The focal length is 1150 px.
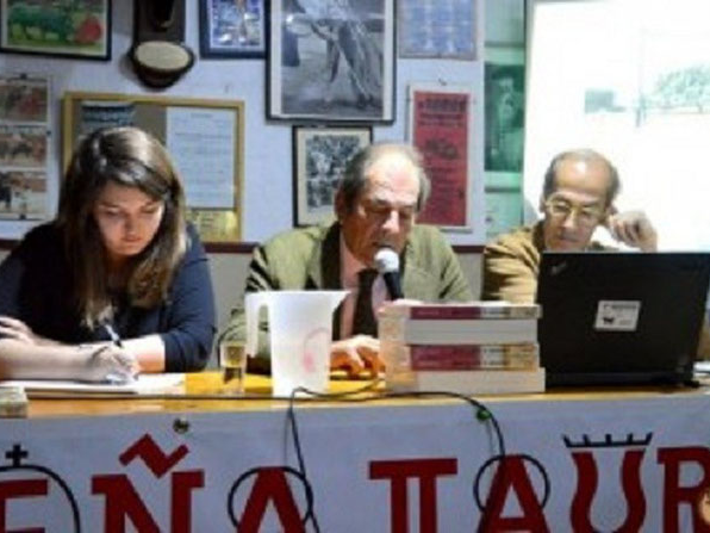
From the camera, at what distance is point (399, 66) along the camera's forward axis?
314 cm

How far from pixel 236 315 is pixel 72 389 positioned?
29.5 inches

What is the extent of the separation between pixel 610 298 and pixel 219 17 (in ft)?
5.24

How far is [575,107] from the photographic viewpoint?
130 inches

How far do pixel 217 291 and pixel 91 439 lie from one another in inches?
62.8

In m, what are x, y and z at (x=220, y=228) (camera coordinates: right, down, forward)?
(-0.35, -0.10, 3.00)

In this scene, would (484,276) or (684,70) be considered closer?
(484,276)

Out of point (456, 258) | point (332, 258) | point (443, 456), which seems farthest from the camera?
point (456, 258)

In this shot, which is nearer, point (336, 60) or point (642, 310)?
point (642, 310)

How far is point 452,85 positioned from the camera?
3.17 metres

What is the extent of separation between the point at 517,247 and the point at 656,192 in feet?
2.51

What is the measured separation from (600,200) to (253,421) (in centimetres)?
141

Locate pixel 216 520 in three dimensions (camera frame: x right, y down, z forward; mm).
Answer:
(-178, 326, 1475)

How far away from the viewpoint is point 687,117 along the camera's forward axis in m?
3.28

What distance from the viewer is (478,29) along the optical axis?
3.20 m

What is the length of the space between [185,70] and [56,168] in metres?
0.41

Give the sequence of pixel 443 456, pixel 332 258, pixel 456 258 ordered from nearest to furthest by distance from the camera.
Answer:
1. pixel 443 456
2. pixel 332 258
3. pixel 456 258

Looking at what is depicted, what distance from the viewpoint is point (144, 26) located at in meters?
2.93

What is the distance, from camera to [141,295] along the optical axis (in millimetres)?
2291

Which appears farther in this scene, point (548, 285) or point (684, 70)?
point (684, 70)

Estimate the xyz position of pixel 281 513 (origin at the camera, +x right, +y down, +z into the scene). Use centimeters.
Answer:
(-10, 32, 149)

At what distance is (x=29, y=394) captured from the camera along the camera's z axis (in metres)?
1.68

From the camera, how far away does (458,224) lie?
10.4 ft
